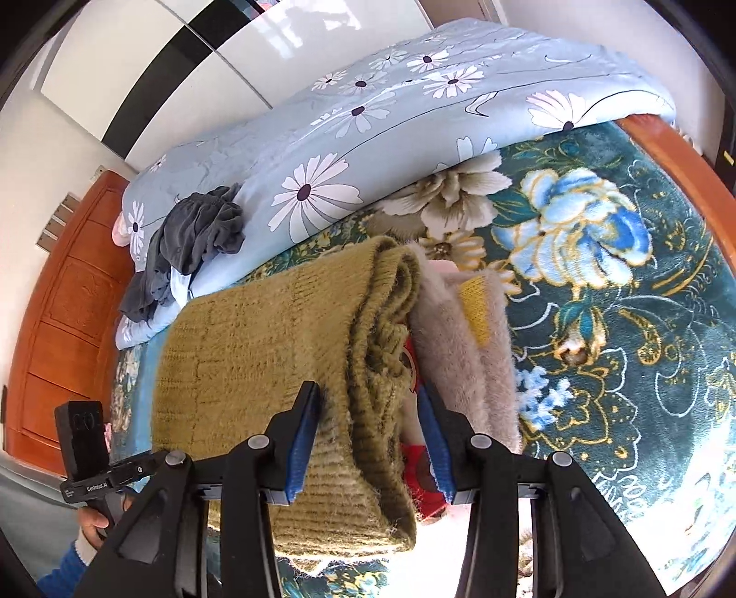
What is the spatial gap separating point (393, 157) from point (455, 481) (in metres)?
0.43

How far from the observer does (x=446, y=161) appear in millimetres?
368

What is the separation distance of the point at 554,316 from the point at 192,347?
351mm

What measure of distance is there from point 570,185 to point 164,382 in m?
0.52

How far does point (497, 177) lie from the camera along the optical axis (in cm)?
33.5

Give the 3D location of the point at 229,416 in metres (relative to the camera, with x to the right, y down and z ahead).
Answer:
(-0.102, 0.074, 0.183)

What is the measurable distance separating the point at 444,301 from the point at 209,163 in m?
1.25

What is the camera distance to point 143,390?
694 mm

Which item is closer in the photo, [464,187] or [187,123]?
[464,187]

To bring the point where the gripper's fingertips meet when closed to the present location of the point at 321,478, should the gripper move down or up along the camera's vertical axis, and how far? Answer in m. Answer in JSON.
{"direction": "down", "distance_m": 0.039}

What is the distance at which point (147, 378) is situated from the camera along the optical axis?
69.7 centimetres

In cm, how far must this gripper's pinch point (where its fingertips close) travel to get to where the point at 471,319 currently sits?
8.9

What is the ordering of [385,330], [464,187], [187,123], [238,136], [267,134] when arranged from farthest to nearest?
1. [187,123]
2. [238,136]
3. [267,134]
4. [464,187]
5. [385,330]

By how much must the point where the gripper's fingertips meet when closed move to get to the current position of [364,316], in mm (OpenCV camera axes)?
(-3, -37, 24)

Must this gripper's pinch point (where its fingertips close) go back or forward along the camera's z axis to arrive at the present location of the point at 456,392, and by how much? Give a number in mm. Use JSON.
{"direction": "forward", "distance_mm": 25}

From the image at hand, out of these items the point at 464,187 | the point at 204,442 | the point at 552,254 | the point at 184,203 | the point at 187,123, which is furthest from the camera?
the point at 187,123

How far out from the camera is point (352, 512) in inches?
4.03

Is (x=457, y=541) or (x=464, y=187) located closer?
(x=457, y=541)

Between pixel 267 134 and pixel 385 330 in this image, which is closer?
pixel 385 330

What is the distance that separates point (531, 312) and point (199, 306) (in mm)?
339

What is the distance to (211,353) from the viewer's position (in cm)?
21.6

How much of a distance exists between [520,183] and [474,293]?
0.821 ft

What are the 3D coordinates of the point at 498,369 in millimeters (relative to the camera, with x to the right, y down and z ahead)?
(84, 34, 164)

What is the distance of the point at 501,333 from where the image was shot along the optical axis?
17.1 centimetres

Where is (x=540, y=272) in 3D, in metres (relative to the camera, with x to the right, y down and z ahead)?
(0.187, -0.048, 0.263)

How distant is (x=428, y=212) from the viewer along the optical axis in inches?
14.85

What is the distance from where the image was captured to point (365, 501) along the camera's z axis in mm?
102
